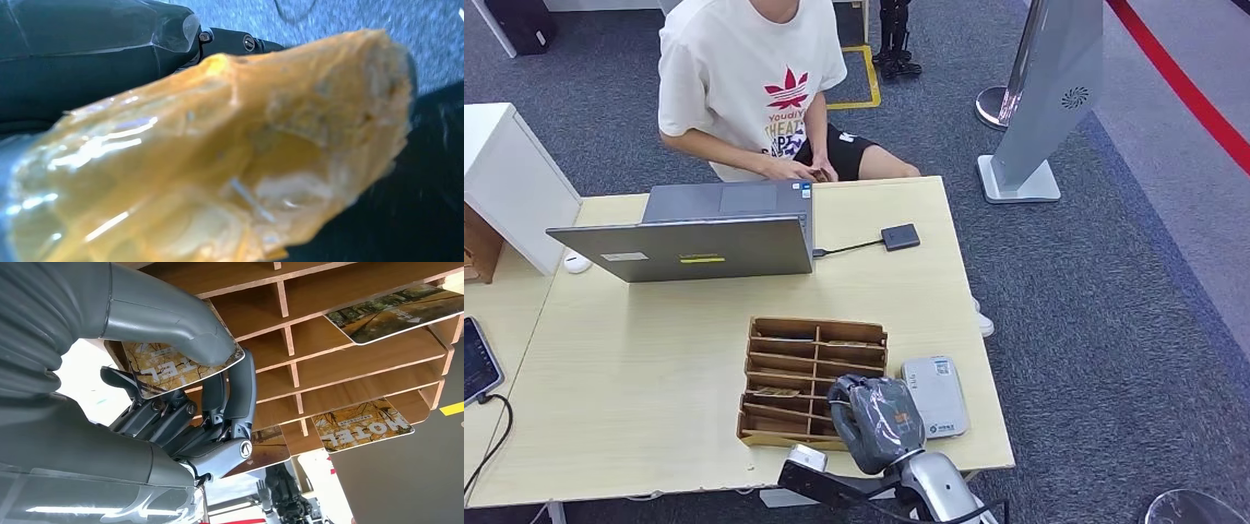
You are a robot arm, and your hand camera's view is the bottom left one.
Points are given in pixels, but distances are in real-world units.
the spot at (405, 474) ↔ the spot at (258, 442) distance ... 175 mm
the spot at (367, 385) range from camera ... 194 mm
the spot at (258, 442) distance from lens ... 219 mm
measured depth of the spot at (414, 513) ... 239 mm
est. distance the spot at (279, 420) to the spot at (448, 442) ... 208 mm
